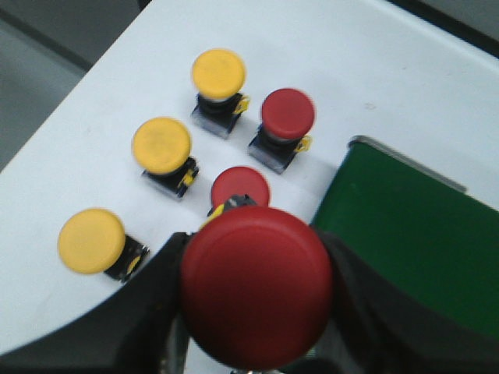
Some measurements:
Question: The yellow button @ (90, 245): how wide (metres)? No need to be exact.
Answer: About 0.04 m, judging by the image.

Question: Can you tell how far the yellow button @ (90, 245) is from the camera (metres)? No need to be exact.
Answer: It's about 0.23 m away.

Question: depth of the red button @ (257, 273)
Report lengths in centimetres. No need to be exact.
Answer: The depth is 9 cm.

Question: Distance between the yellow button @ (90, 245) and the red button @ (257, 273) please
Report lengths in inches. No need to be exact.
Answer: It's about 6 in.

